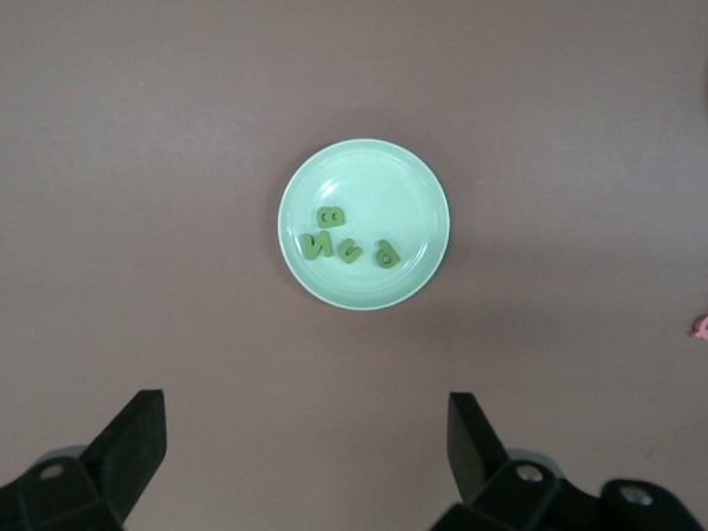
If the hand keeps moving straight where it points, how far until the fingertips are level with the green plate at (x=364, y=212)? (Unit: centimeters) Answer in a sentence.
The forward offset of the green plate at (x=364, y=212) from the gripper's fingertips along the approach axis is 42.7 cm.
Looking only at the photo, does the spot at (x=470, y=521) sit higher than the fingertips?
No.
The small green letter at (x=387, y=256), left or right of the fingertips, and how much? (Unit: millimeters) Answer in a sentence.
The arm's lateral step to align the jaws with the small green letter at (x=387, y=256) is 70 mm to the right.
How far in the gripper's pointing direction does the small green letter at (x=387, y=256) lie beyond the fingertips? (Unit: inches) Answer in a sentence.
Along the tool axis, the small green letter at (x=387, y=256) sits beyond the tool tip by 16.7 in.
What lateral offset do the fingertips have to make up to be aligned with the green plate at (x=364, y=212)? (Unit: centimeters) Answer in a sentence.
The lateral offset of the green plate at (x=364, y=212) from the gripper fingertips is 4.3 cm to the right.
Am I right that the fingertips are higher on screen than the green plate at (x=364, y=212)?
No.
